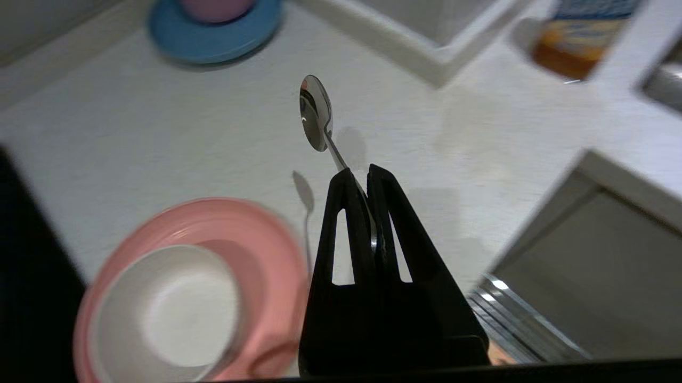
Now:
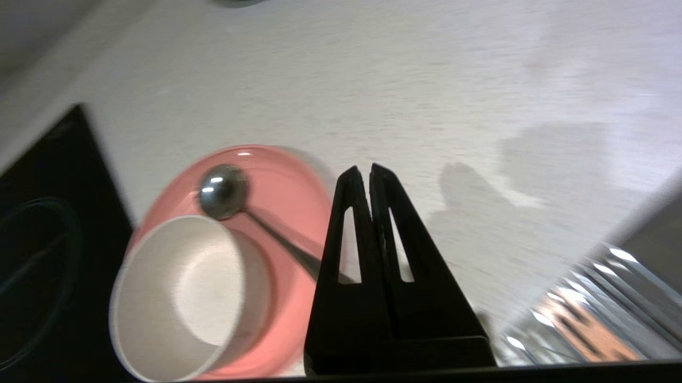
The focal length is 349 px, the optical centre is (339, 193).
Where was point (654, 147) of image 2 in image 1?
[510, 202]
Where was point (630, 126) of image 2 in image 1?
[497, 188]
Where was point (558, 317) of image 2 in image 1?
hidden
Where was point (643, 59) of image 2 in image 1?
[501, 146]
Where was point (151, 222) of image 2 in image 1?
[115, 257]
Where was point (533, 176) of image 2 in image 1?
[441, 220]
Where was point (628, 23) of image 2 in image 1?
[491, 123]
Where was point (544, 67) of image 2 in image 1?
[445, 146]
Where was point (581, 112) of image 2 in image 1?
[468, 177]
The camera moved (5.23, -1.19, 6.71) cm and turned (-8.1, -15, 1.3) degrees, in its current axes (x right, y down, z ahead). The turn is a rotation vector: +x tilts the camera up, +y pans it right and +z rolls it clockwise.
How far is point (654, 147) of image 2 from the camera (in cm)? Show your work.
In image 1: (510, 202)
Lens distortion: small
With the camera's turn undone = (510, 202) rotated by (8.1, 15, -1.3) degrees = (645, 143)
Parallax in x = 645 - 654 = -9 px, too small to triangulate
Estimated depth ≈ 21.7 cm
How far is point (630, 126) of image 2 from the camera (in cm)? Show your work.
In image 1: (497, 188)
Lens distortion: small
With the camera's turn undone = (497, 188) rotated by (8.1, 15, -1.3) degrees = (628, 127)
Parallax in x = 628 - 630 = -2 px, too small to triangulate
Estimated depth ≈ 22.5 cm
